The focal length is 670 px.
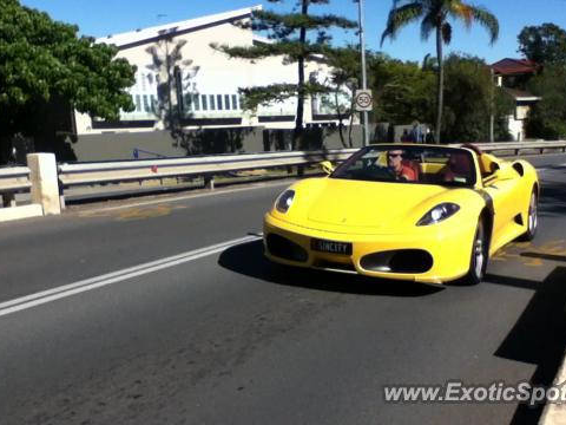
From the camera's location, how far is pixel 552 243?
822 centimetres

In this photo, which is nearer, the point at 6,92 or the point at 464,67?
the point at 6,92

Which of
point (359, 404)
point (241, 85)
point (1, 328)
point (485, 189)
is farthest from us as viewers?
point (241, 85)

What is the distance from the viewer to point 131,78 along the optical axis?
2478 centimetres

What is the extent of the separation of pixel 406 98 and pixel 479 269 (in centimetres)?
4226

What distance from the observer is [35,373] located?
13.3 ft

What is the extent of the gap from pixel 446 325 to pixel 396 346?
0.65 m

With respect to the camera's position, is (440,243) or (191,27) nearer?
(440,243)

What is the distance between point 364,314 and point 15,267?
151 inches

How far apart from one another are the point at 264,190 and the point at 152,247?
7.03m

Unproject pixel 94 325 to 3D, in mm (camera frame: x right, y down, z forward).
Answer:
(-1394, 835, 4968)

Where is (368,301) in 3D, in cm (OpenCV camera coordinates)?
(71, 74, 555)

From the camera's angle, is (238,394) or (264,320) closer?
(238,394)

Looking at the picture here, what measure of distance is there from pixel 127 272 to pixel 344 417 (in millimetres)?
3662

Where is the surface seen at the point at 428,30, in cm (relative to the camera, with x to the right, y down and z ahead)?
(735, -919, 3364)

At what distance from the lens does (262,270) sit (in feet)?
21.6

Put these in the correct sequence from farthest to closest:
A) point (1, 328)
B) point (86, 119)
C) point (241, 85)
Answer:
point (241, 85)
point (86, 119)
point (1, 328)

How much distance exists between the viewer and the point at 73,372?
4064mm

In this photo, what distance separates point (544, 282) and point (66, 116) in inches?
942

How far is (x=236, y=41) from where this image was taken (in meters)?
34.2

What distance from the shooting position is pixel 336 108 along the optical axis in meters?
37.1

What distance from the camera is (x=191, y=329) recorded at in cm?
485

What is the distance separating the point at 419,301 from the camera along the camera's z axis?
18.3 ft
